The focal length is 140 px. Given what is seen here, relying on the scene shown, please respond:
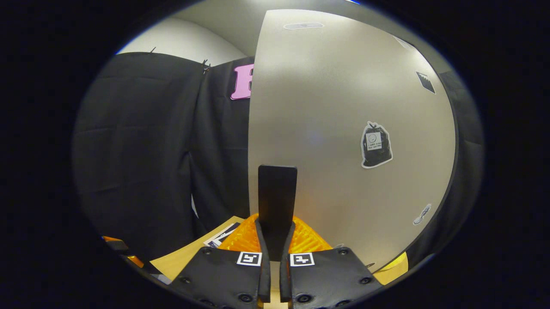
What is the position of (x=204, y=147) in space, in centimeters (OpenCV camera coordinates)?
(-35.3, -5.6, 60.6)

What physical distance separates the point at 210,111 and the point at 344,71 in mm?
638

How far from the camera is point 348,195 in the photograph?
142mm

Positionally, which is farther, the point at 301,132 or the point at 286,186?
the point at 301,132

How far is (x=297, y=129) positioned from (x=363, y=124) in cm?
7.6

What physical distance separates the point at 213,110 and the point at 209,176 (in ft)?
1.214

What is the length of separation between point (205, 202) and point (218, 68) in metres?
0.849

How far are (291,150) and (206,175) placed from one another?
0.617m

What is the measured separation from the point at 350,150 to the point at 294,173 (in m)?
0.078

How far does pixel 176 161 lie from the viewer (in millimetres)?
538

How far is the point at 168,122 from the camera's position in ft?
1.544

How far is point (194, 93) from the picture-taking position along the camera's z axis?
0.562 m

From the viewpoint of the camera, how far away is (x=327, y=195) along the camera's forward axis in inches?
5.63

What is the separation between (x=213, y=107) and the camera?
590 mm

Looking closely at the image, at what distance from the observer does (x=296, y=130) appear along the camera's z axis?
13.8cm

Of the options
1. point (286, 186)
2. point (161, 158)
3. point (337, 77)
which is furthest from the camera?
point (161, 158)

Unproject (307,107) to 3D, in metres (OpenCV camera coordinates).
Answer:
(0.032, -0.059, 0.133)

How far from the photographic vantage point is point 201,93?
57.2 centimetres

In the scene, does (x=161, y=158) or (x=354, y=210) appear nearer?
(x=354, y=210)

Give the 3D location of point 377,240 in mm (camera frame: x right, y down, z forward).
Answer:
(167, 157, 141)

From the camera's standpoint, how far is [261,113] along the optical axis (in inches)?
5.68

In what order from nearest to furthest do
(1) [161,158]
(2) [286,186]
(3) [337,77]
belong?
(2) [286,186] < (3) [337,77] < (1) [161,158]

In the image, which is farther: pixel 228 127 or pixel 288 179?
pixel 228 127
